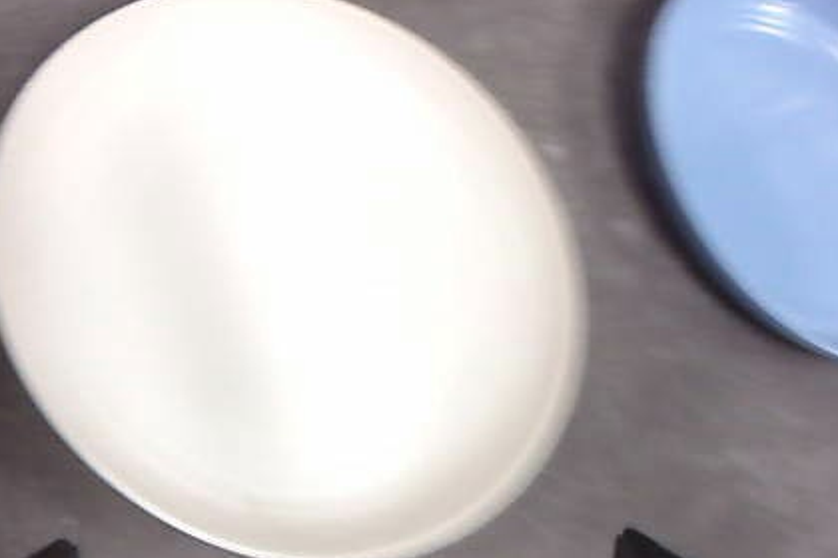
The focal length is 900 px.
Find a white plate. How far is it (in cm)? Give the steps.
Position in the image: (280, 248)
Edges: (59, 50), (509, 500)
Span in the image = sqrt((509 - 59)**2 + (500 - 50)**2) = 636 px
Actual span ~ 20.4 cm
Distance from the camera = focal length * actual span / span in the image = 900 * 20.4 / 636 = 28.9 cm
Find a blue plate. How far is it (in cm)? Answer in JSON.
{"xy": [811, 142], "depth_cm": 43.3}
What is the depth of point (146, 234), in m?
0.30
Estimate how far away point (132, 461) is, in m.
0.27
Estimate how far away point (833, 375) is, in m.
0.40
